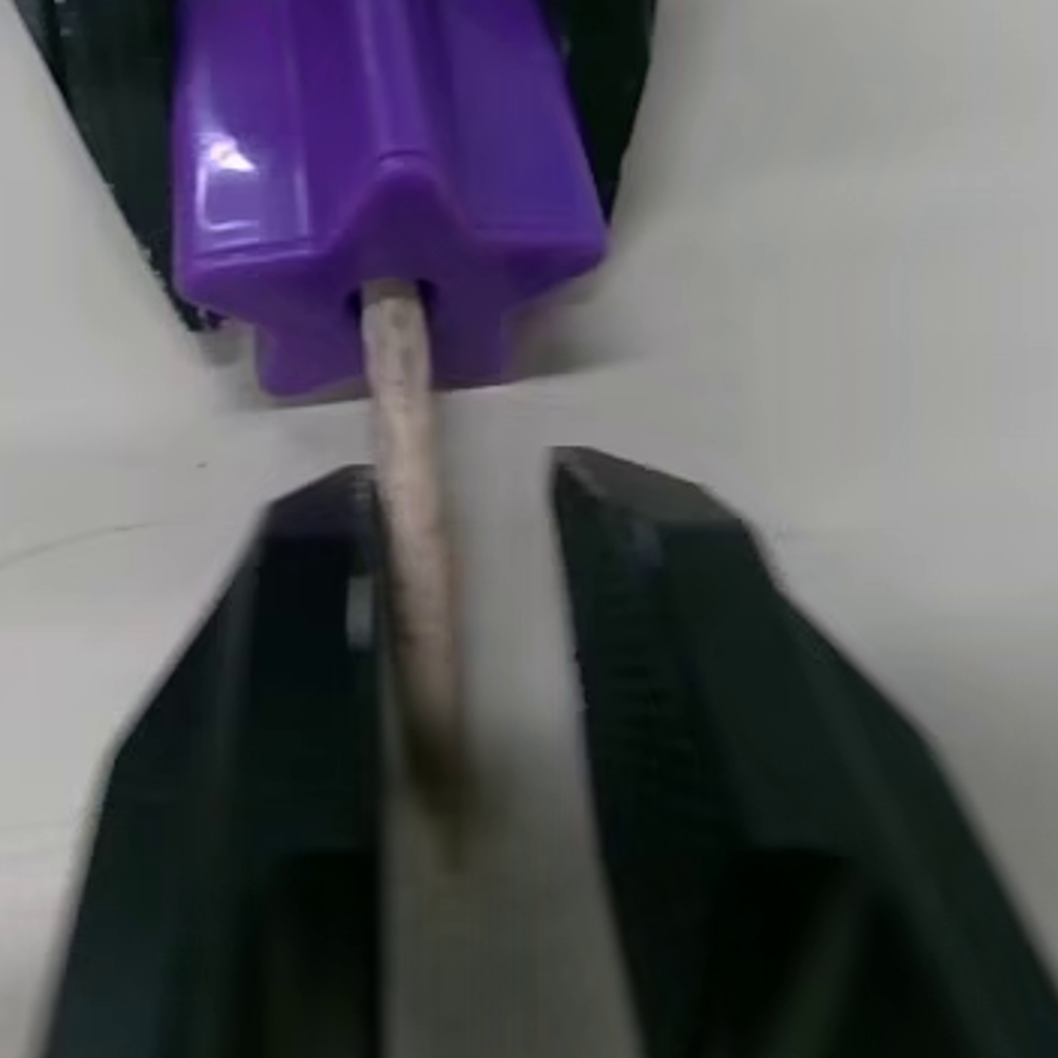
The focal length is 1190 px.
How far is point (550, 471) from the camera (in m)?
0.103
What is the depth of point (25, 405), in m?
0.109
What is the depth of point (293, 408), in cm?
10.9
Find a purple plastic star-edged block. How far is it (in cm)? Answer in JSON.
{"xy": [372, 103], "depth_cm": 9.3}
